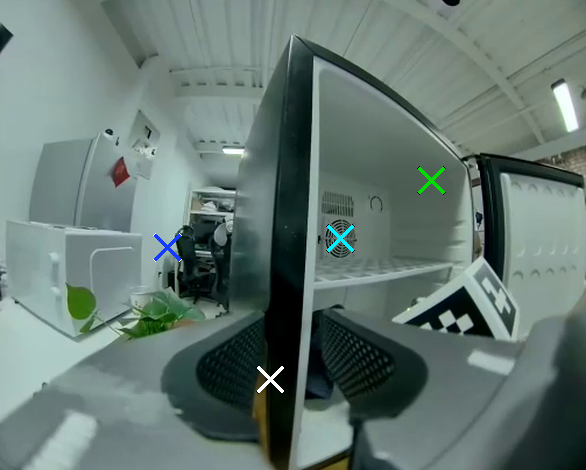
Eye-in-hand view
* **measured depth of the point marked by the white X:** 4.6 inches
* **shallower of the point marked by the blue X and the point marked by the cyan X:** The point marked by the cyan X
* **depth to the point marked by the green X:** 12.9 inches
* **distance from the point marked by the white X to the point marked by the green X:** 18.1 inches
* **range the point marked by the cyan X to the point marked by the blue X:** 113.4 inches
